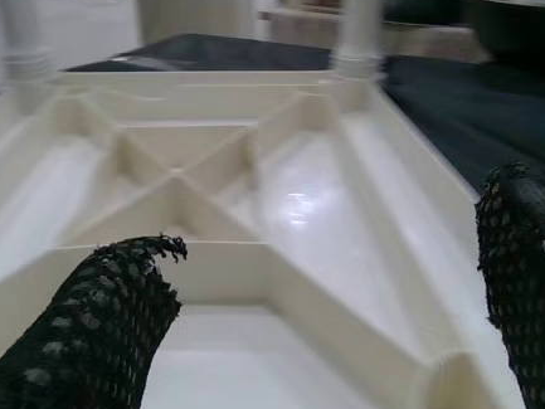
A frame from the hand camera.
> How far off is the point at (439, 122) from whoever took this picture?
42.7cm
> I'd like to know the distance between the point at (253, 384) and the point at (340, 346).
3.5cm
> How much is the distance from the point at (531, 252) to the point at (476, 154)?
31.6cm
